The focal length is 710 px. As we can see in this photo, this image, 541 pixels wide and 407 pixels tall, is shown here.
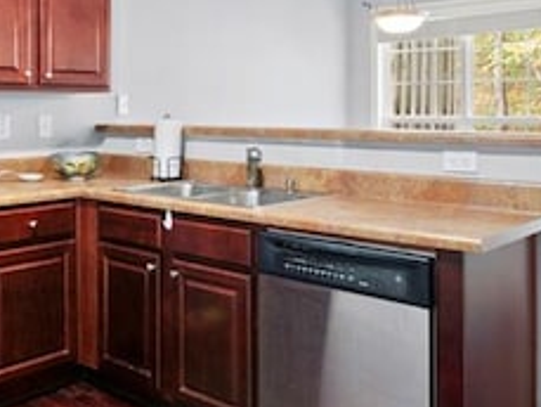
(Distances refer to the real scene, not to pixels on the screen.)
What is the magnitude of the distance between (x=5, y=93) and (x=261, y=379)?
1941 millimetres

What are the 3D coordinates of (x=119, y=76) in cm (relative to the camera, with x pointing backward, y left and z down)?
(-397, 88, -73)

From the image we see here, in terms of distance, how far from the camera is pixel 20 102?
3509 mm

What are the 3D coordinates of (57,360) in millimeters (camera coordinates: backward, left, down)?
(-3086, 930, 674)

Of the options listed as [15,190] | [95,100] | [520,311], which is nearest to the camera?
[520,311]

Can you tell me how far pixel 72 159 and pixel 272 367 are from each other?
1654 millimetres

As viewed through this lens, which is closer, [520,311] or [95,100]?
[520,311]

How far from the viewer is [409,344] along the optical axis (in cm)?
219

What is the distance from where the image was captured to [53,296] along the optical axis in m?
3.04

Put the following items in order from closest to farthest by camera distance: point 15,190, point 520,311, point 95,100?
1. point 520,311
2. point 15,190
3. point 95,100

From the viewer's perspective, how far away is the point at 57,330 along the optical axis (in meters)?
3.07

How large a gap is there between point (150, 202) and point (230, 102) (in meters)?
2.32

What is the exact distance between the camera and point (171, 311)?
9.26 ft

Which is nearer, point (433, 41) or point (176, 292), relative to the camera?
point (176, 292)

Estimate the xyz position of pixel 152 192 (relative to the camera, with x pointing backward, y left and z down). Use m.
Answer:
(-3.11, 0.53, -0.05)

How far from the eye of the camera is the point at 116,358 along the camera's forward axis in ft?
10.1

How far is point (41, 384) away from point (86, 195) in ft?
2.73

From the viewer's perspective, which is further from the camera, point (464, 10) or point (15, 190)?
point (464, 10)

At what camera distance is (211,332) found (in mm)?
2692

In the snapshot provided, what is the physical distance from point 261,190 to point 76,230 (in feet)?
2.73

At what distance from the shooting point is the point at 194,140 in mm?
3456

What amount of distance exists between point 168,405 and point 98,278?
0.61 metres

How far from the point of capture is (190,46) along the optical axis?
14.9 feet
